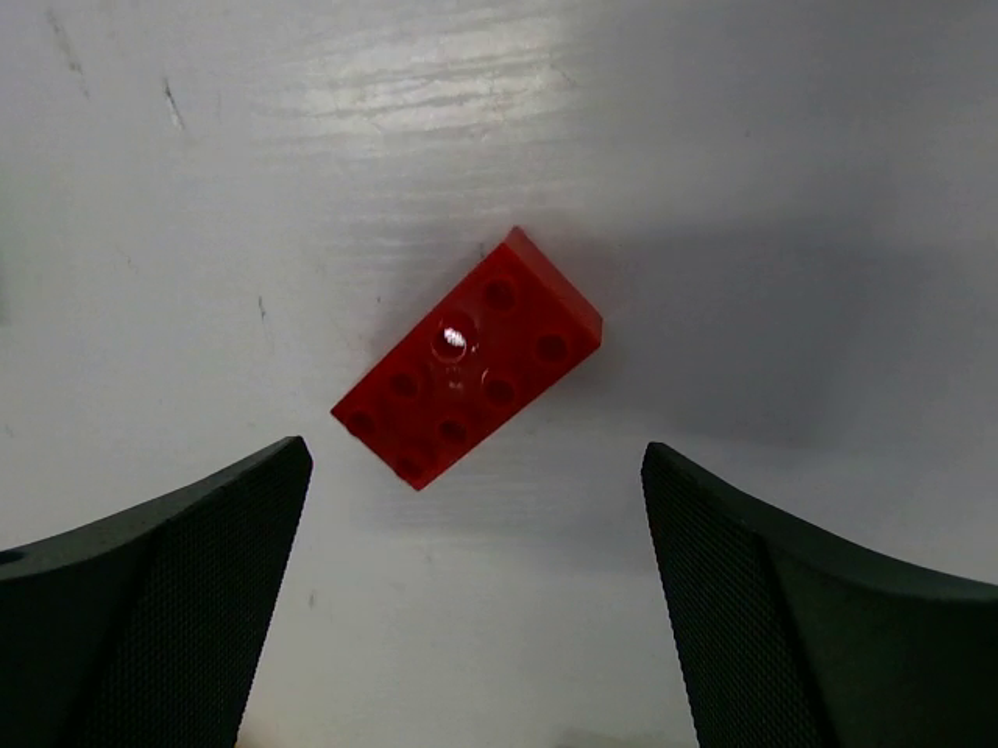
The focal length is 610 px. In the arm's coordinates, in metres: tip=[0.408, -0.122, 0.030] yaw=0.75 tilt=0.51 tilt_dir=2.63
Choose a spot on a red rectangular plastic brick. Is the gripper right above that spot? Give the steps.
Red rectangular plastic brick: pixel (468, 362)
Going straight down, the gripper lands at: (472, 450)
Offset right in the image ~ -0.001 m
Offset up in the image ~ 0.024 m
Image right, in the arm's axes = (cos(yaw), sin(yaw)) = (cos(0.75), sin(0.75)) = (0.732, 0.682)
Image up, in the arm's axes = (-sin(yaw), cos(yaw)) = (-0.682, 0.732)
Move = offset right * image right + offset up * image up = -0.001 * (0.732, 0.682) + 0.024 * (-0.682, 0.732) = (-0.017, 0.017) m
New position = tip + move = (0.408, -0.122) + (-0.017, 0.017) = (0.391, -0.105) m
Length of the move = sqrt((-0.017)**2 + 0.017**2) = 0.024 m
Lined up (within 0.02 m)? 0.024 >= 0.02, so no
